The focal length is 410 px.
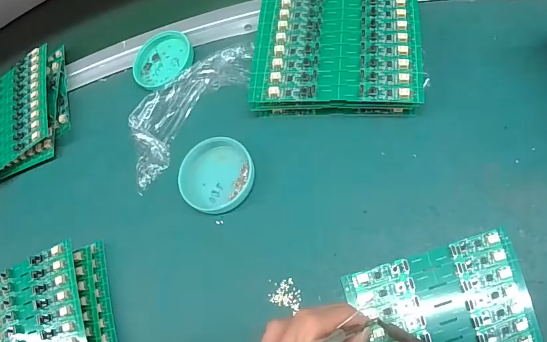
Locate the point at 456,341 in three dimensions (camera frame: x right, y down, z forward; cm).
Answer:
(13.1, 12.2, 25.5)

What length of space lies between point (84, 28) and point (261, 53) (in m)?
0.284

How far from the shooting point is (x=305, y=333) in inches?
8.61

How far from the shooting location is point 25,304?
12.63 inches

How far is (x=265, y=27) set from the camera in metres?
0.359

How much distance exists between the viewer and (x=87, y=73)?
44.0cm

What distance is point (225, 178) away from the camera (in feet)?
1.140

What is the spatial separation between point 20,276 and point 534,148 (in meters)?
0.483

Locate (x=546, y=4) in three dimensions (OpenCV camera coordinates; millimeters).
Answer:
(283, -193, 341)

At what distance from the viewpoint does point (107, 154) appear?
393 millimetres

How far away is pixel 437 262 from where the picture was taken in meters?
0.282

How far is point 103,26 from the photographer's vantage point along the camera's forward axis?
464 millimetres

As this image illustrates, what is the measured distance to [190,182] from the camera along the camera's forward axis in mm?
354

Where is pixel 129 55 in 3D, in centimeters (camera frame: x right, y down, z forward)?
(-16.4, -13.4, 43.1)
